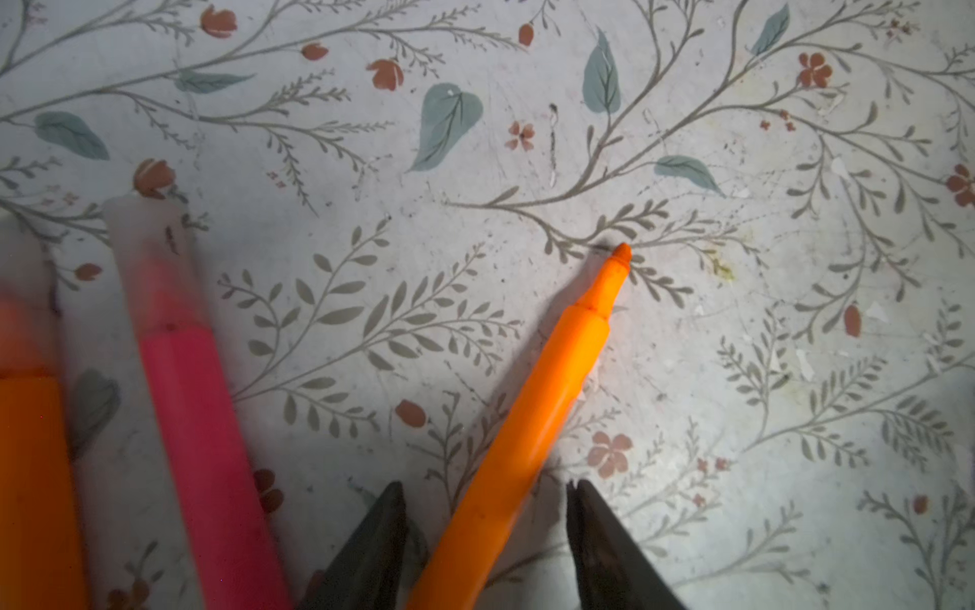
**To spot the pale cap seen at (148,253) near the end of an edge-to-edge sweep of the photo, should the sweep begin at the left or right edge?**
right

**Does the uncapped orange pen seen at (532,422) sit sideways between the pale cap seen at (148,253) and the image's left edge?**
no

